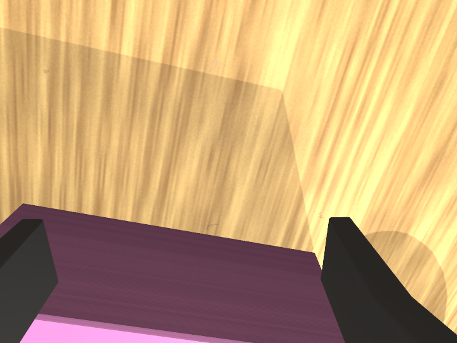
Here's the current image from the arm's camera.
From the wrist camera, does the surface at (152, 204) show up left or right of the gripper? left
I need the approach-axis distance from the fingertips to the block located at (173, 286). 1.8 centimeters
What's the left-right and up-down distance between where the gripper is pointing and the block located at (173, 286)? left 0.9 centimeters / down 2.9 centimeters
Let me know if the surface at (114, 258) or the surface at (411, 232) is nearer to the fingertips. the surface at (114, 258)
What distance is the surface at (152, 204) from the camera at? 15.3 centimeters
